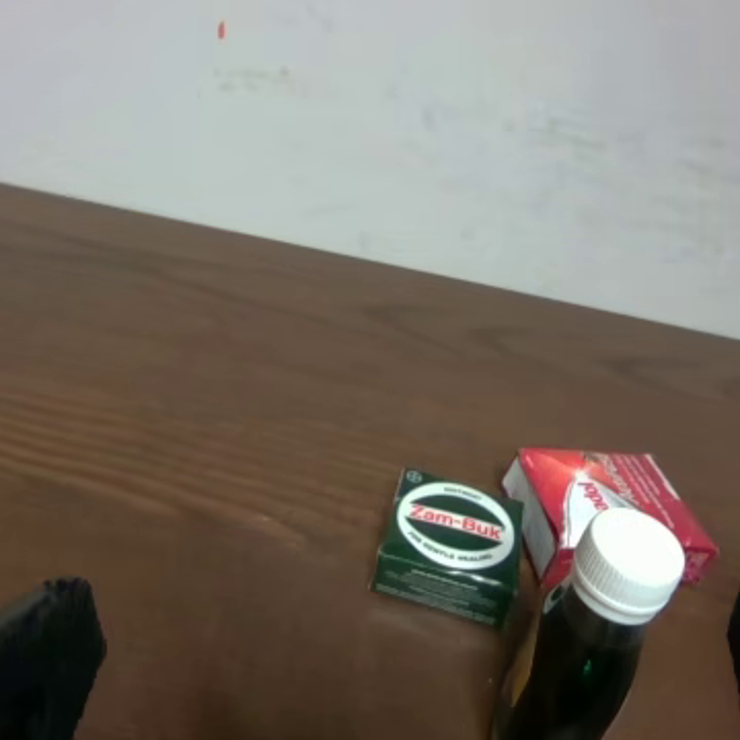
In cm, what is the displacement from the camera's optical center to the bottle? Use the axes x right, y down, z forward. 5.2, 9.7, 20.6
